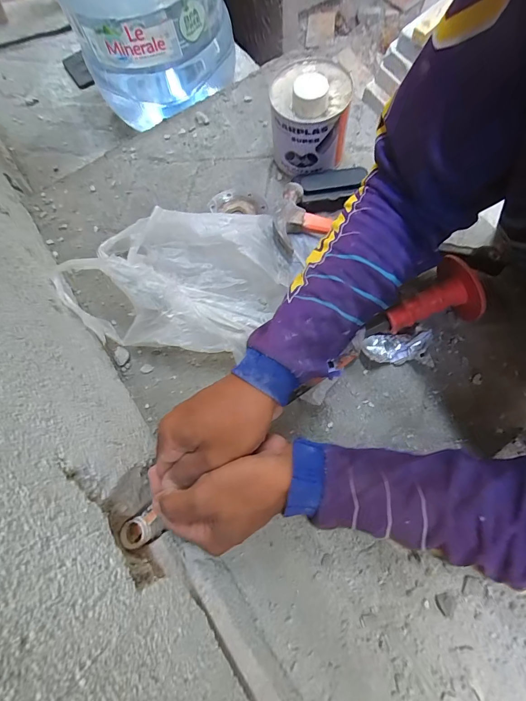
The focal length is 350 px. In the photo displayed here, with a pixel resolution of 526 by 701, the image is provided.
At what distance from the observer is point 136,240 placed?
16.73 inches

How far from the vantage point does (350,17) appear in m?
1.632

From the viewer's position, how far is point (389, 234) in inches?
11.84

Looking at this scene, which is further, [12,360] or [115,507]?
[115,507]

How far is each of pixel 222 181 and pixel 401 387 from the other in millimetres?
368

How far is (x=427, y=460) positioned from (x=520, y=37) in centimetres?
27.1

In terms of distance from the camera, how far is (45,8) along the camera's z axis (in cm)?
69.5

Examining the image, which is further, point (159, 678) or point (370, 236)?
point (370, 236)

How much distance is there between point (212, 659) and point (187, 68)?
708mm

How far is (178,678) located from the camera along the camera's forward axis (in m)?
0.179

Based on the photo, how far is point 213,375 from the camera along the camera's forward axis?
16.53 inches

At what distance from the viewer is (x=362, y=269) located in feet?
0.973

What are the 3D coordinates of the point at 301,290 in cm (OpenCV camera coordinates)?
(3.3, -5.2, 29.8)

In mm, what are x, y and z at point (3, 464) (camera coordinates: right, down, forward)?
(-119, 53, 159)

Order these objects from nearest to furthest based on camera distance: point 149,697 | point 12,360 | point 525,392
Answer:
1. point 149,697
2. point 12,360
3. point 525,392

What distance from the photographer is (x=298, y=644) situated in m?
0.336

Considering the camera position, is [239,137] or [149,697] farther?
[239,137]

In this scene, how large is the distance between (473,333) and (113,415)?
0.402 metres

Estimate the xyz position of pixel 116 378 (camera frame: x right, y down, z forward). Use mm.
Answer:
(-165, 31, 388)

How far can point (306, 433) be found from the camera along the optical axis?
39.3 centimetres

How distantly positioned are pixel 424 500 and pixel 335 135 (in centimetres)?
41.0

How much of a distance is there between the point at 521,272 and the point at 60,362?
0.504 m

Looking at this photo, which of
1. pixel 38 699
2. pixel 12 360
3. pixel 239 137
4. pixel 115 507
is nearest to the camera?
pixel 38 699
